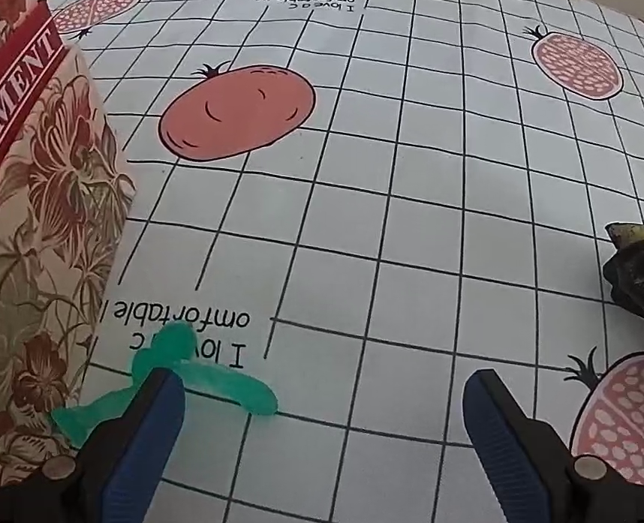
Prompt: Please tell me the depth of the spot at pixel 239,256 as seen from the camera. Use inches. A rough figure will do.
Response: The depth is 6 in.

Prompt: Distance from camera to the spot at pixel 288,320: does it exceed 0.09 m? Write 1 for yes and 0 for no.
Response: 1

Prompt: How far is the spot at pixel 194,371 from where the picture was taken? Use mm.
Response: Somewhere near 138 mm.

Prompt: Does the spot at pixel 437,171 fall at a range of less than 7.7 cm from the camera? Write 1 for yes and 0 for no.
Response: 0

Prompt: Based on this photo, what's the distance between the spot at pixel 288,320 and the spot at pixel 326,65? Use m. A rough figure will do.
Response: Roughly 0.14 m in a straight line.

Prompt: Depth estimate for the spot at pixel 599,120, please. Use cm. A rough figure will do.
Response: 20 cm or so.

